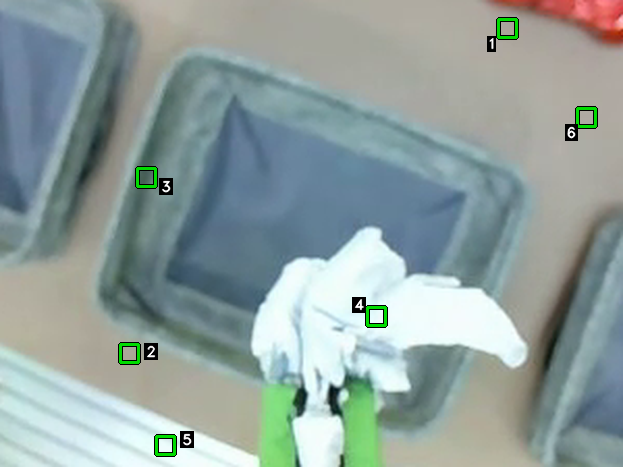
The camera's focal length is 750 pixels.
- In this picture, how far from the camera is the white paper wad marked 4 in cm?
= 13.9
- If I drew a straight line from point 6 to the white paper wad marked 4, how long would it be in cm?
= 51.7
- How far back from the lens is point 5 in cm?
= 79.6
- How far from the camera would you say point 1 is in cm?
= 59.5
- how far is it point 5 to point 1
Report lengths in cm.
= 54.8
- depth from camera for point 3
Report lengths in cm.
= 58.9
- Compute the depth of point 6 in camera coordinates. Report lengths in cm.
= 59.7
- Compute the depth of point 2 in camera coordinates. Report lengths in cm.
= 64.3
